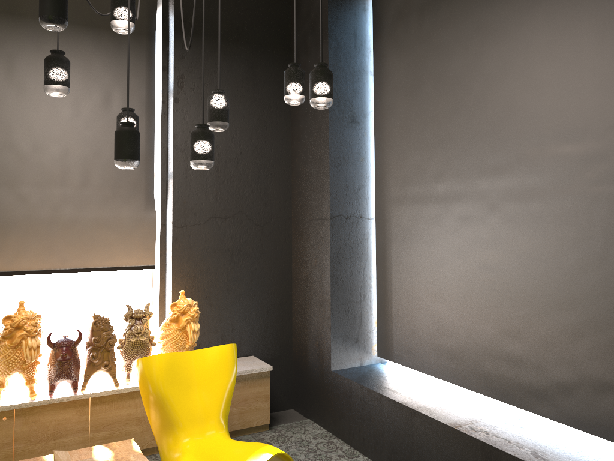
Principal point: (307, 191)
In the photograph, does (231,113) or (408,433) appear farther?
(231,113)

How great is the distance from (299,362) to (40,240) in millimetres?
2381

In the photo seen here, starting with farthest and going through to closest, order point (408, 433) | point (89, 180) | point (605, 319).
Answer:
point (89, 180) > point (408, 433) > point (605, 319)

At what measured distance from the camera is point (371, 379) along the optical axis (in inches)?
158

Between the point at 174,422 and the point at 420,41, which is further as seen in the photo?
the point at 420,41

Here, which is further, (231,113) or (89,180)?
(231,113)

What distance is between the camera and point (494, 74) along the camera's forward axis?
134 inches

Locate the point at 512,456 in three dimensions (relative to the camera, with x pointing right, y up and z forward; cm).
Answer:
(104, -134, 269)

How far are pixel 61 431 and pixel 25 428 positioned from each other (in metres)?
0.22

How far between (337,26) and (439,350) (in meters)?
2.70

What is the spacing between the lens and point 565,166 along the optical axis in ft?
9.64

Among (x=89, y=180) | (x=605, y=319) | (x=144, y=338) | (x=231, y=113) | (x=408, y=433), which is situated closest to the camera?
(x=605, y=319)

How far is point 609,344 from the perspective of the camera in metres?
2.70

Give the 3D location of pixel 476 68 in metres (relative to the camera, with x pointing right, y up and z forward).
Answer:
(1.13, 0.82, 3.52)

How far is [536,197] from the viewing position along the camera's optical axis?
3095 mm

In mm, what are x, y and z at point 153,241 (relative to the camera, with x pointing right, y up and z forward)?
(-1308, -416, 4511)

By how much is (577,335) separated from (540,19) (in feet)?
5.90

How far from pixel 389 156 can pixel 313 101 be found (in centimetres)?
2095

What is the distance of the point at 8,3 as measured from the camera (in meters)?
4.09

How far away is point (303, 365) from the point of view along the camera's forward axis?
4648mm

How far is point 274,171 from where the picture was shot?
485cm

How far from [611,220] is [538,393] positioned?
1098 millimetres

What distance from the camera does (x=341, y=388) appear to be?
4104 mm
